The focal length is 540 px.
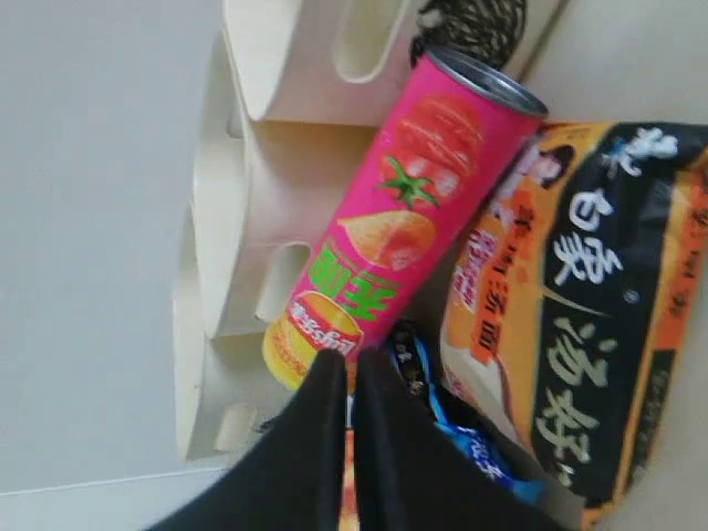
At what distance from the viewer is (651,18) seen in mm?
244

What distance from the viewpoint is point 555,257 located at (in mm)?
223

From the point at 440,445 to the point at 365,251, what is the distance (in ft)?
0.700

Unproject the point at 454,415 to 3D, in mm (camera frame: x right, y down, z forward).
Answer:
(60, 103, 323)

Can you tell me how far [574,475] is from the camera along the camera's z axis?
211 mm

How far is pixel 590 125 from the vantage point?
23.3 centimetres

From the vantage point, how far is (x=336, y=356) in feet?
0.367

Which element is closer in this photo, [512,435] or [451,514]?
[451,514]

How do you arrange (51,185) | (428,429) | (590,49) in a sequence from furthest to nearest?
(51,185) → (590,49) → (428,429)

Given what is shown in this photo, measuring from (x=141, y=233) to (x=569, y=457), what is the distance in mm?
521

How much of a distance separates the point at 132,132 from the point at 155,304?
253 mm

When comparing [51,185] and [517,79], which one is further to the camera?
[51,185]

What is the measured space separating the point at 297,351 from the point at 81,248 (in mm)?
382

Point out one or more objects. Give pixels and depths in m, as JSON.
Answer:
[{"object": "orange-black bag", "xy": [586, 331], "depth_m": 0.209}, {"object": "pink chip tube", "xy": [409, 210], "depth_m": 0.274}]

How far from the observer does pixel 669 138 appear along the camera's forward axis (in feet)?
0.637

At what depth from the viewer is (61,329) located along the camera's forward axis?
0.672 metres

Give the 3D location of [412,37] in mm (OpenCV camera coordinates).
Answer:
(30, -103, 275)

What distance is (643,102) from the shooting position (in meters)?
0.245
